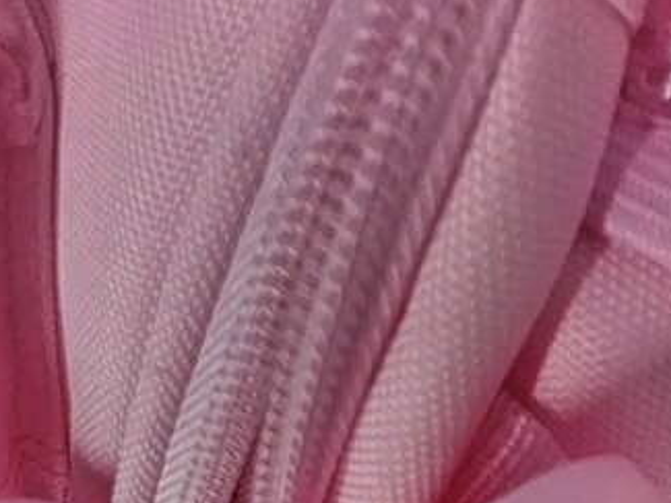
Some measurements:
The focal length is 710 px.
Q: Estimate the real-world distance between pixel x=3, y=417 and pixel x=275, y=102.
A: 6.3cm
Q: Estimate the real-world distance between pixel x=327, y=143 and pixel x=5, y=458.
A: 6.9cm
Q: Estimate the real-world distance between pixel x=188, y=217 and pixel x=459, y=454.
A: 3.2cm
